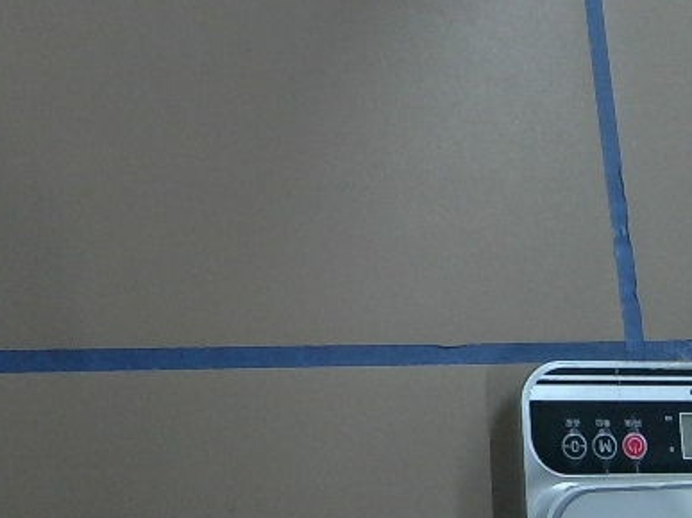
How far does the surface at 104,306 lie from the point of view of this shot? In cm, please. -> 37.1 cm
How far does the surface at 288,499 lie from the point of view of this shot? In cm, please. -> 36.3 cm
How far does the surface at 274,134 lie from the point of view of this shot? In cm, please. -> 40.4 cm
